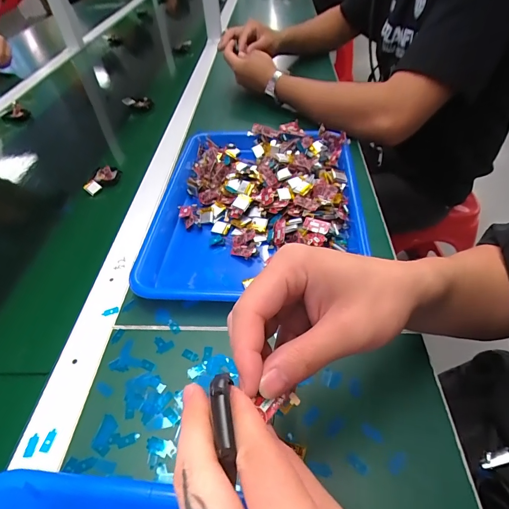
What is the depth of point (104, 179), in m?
0.512
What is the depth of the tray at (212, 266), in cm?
44.4
